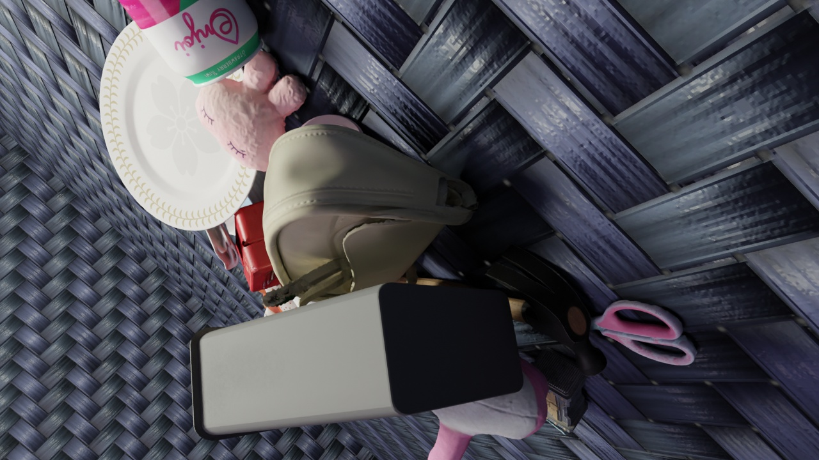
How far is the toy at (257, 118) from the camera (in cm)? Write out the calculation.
Endpoints: (296, 76), (230, 155)
Actual size ≈ 10.0 cm
Size in the image = √((296 − 230)² + (155 − 76)²) = 103 px
Focal length ≈ 590 px
Depth = focal length × actual size ÷ size in the image = 590 × 10.0 ÷ 103 = 57.3 cm
